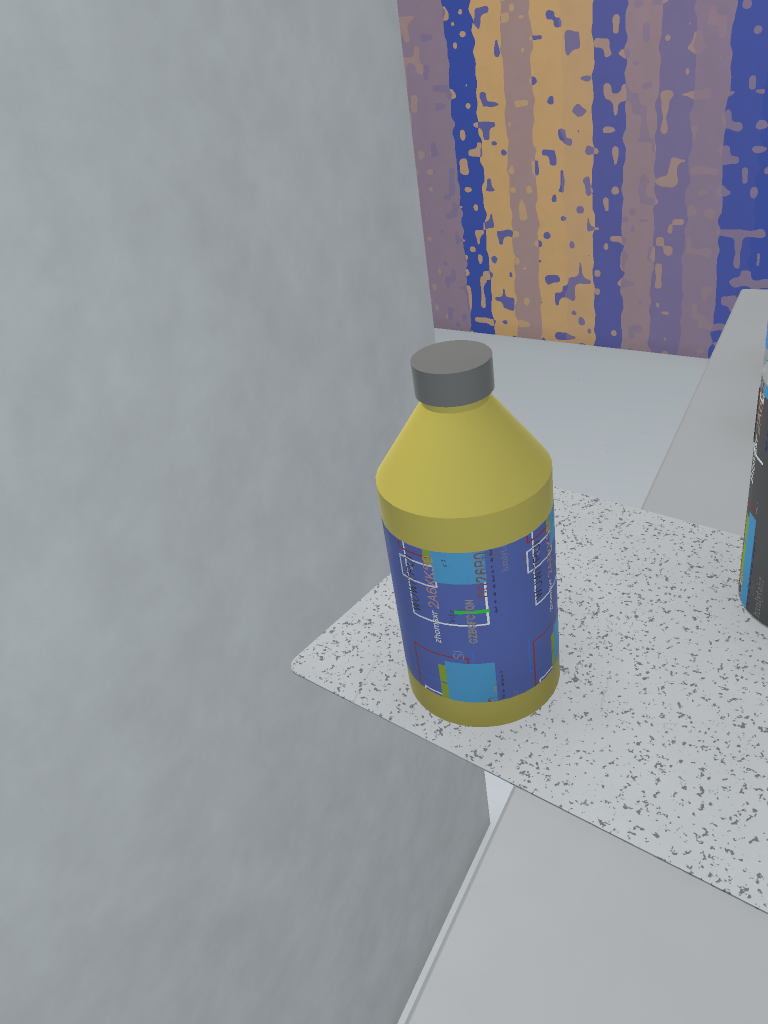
- the bottle at (471, 545) depth value: 313 millimetres
- measured depth of the spot at (302, 1005): 886 millimetres
- distance camera to the spot at (495, 514): 307 millimetres
